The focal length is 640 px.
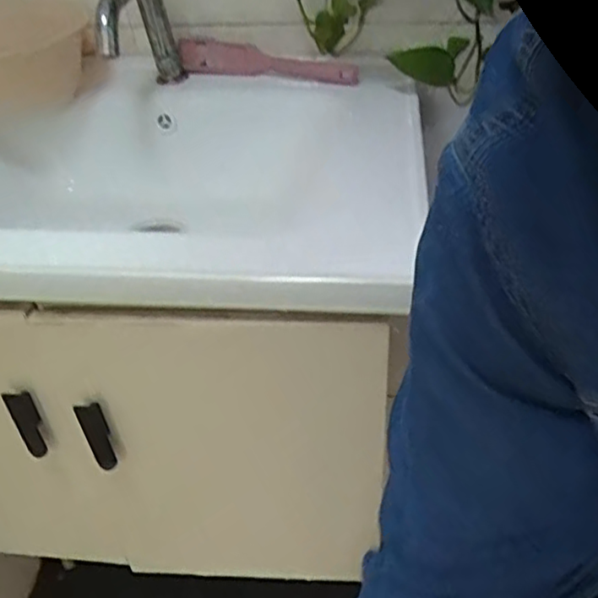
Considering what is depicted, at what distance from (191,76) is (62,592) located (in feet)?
3.225

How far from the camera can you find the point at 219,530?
715 mm

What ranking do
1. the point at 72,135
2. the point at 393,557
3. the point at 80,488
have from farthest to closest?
1. the point at 72,135
2. the point at 80,488
3. the point at 393,557

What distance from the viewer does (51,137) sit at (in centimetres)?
80.2

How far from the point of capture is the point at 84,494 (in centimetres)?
69.1

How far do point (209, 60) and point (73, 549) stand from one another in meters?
0.608

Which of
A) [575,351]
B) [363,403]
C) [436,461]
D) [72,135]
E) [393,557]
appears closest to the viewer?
[575,351]

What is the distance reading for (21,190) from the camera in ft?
2.729

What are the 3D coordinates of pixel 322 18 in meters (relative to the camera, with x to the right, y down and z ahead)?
(0.027, -0.325, 0.738)

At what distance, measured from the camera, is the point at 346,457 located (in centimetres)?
75.4

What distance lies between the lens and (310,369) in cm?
71.0

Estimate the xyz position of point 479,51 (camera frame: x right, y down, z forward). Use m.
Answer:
(0.197, -0.269, 0.695)

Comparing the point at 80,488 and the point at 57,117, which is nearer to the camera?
the point at 80,488

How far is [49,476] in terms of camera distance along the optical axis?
2.241ft

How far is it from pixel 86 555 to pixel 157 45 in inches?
23.77

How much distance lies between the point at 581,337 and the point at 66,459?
1.867 ft

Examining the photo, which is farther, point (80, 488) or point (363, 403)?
point (363, 403)

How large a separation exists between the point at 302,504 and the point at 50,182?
54.6 cm

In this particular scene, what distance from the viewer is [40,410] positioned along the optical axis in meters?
0.588

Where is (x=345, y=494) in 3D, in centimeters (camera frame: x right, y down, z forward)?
(5.5, 23.2, 75.7)

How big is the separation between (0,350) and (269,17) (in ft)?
1.599

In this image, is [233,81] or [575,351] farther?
[233,81]

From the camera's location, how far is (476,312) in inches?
9.75
